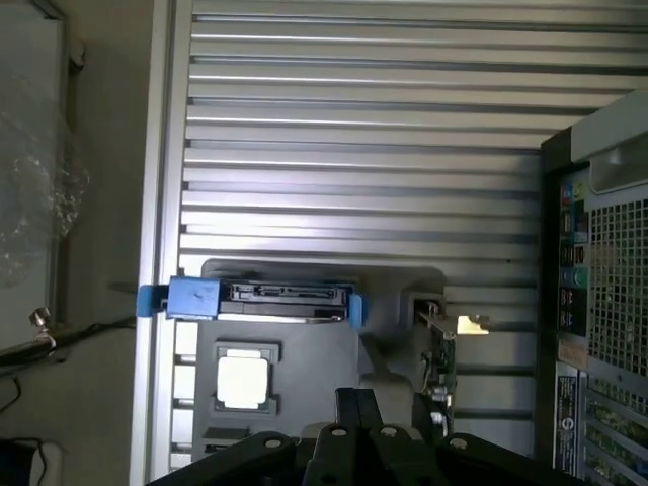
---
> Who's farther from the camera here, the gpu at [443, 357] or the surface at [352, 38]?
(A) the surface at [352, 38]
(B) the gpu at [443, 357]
A
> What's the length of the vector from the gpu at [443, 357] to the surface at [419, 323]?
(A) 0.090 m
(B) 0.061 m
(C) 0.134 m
B
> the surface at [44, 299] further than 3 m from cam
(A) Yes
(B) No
B
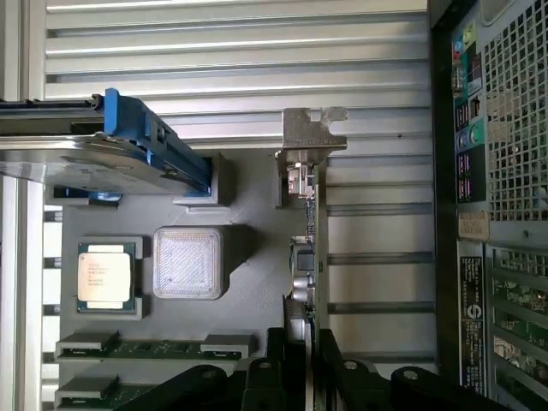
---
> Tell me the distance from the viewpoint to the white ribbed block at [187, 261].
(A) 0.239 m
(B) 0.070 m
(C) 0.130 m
C
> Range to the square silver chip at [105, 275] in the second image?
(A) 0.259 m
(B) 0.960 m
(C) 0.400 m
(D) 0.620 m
A
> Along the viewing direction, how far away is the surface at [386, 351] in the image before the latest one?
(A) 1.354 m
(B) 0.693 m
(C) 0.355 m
C
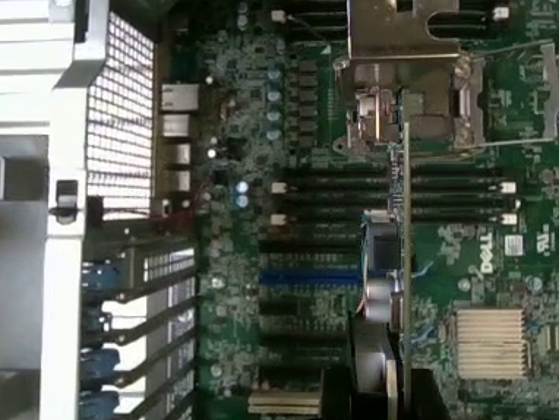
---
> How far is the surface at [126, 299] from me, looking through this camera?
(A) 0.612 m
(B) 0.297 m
B
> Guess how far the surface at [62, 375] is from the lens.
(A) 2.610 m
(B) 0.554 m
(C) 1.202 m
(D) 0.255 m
D
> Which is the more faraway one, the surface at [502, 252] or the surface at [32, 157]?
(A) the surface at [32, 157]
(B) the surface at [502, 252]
A
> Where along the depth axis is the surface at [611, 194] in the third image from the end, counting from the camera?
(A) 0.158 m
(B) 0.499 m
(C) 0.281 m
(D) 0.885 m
C
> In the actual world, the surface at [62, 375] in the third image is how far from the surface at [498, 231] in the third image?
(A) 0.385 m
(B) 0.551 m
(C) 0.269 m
C
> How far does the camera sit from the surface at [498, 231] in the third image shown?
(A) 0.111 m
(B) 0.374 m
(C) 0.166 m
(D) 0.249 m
B
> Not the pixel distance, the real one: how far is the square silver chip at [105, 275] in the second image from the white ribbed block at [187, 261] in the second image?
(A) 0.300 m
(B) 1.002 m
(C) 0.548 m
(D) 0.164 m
D
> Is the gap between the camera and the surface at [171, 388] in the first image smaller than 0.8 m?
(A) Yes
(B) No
A
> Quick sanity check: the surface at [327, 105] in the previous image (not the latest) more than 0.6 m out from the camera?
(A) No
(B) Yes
A
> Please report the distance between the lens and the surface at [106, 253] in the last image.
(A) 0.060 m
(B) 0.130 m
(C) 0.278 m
C
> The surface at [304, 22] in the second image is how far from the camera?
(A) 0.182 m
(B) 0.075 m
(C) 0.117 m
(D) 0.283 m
D
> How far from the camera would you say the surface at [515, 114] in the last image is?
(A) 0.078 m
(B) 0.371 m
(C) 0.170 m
B
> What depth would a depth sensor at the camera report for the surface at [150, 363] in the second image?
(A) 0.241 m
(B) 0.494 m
A
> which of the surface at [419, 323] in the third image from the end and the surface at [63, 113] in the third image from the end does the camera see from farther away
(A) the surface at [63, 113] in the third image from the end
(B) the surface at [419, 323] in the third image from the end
A
